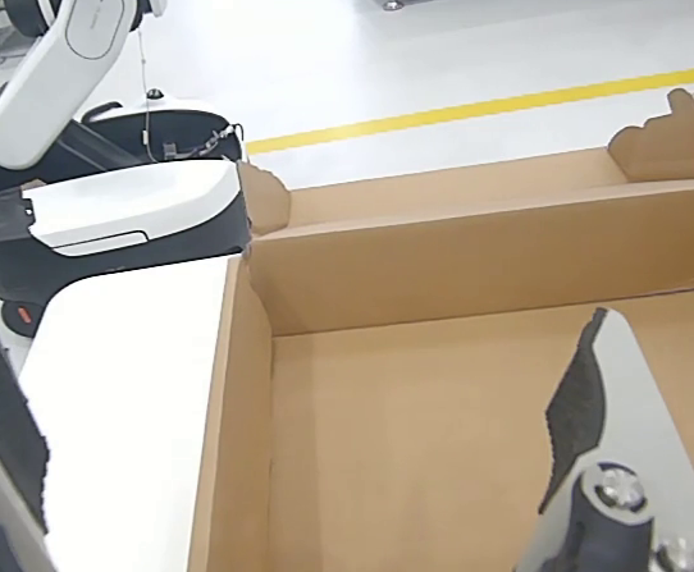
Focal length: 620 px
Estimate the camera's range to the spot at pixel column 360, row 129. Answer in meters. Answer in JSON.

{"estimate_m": 2.059}

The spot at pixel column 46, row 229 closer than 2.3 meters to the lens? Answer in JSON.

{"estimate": true}

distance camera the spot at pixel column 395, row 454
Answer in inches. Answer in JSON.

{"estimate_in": 12.4}

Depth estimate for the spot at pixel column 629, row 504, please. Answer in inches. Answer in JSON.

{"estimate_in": 3.4}

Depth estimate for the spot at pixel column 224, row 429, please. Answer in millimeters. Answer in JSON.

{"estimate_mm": 257}

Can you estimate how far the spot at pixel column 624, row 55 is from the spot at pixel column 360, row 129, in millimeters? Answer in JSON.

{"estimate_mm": 1005}

